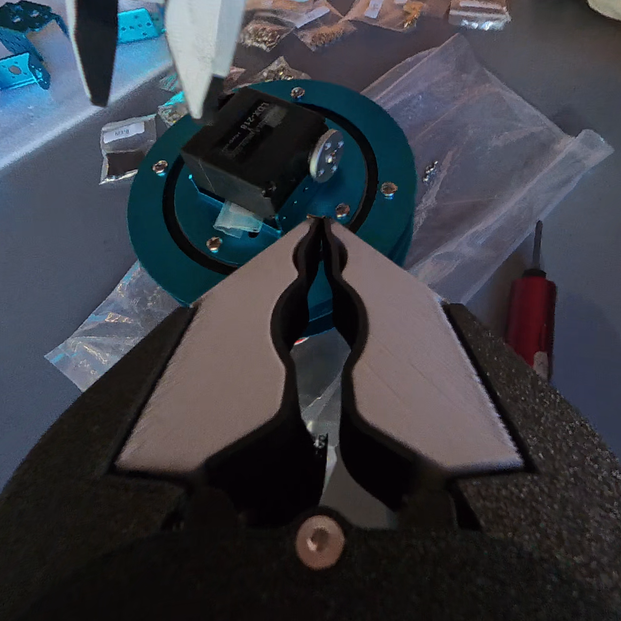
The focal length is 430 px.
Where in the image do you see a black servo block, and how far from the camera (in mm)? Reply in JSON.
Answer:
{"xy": [257, 150], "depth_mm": 147}

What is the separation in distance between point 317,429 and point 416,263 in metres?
0.099

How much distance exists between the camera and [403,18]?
30.4cm

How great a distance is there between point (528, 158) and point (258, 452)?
244mm

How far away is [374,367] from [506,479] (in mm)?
27

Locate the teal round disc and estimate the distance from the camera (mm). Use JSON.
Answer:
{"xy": [391, 161], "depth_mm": 169}

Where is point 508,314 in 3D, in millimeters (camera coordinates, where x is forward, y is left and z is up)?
(207, -97, -1)

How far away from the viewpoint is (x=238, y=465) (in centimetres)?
7.0

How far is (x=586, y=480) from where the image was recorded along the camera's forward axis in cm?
6.4

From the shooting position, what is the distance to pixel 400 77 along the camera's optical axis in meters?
0.270

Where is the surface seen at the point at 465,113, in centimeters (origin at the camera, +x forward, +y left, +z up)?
(25.2, -9.7, 12.4)

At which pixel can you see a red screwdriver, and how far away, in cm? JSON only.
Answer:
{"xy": [529, 311], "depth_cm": 19.7}

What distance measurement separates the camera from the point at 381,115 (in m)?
0.179

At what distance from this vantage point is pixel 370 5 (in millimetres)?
313

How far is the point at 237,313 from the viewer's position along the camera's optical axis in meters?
0.094

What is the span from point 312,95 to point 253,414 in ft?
0.537

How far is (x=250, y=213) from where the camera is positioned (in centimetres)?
16.1

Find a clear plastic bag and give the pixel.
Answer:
(480, 150)
